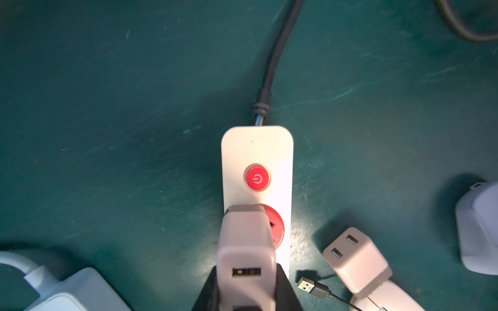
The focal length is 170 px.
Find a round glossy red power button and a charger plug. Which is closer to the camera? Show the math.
Round glossy red power button: at (257, 177), depth ≈ 10.6 cm
Charger plug: at (246, 242), depth ≈ 7.4 cm
Compare the depths: 7.4 < 10.6
Answer: charger plug
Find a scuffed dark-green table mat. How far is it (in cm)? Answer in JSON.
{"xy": [108, 108], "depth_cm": 12.0}
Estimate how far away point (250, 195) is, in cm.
11.0
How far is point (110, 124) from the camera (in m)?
0.122
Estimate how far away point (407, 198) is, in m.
0.172
